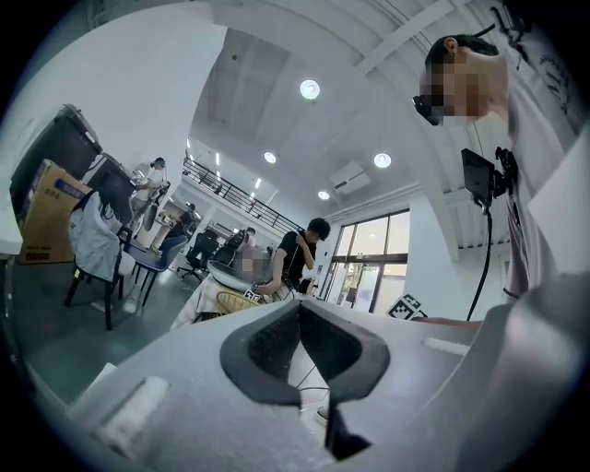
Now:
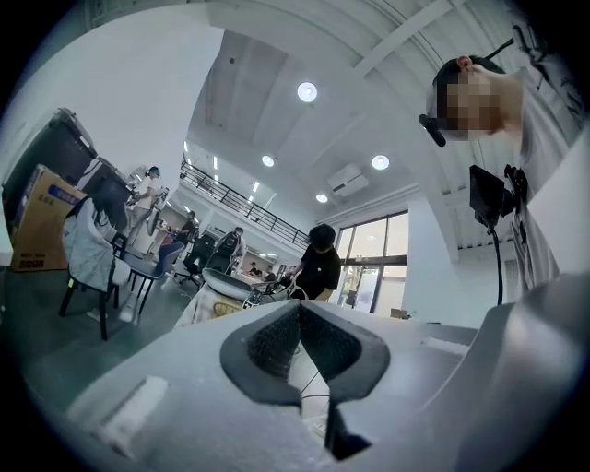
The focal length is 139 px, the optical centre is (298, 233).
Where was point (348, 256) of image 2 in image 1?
[349, 254]
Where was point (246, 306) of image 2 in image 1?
[248, 295]
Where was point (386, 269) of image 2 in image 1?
[387, 267]
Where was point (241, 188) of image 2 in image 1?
[243, 184]
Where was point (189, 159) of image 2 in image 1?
[191, 155]
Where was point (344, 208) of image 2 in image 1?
[345, 206]
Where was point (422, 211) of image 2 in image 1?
[423, 210]
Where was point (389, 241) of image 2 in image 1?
[390, 239]
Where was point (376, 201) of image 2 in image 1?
[378, 199]
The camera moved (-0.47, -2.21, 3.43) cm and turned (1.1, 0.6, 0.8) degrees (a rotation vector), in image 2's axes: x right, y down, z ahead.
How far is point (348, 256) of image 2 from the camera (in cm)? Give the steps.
Same point in image 1: (349, 254)
Lens distortion: small
Corrected for the turn = (349, 254) rotated by (-1.1, -0.6, -0.8) degrees = (348, 256)
Disparity in x = 348 − 348 = 0 px, too small to triangulate
Depth by eye ≈ 551.3 cm
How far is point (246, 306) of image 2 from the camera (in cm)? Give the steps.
Same point in image 1: (248, 295)
Lens distortion: too large to triangulate
Depth by eye ≈ 81.0 cm
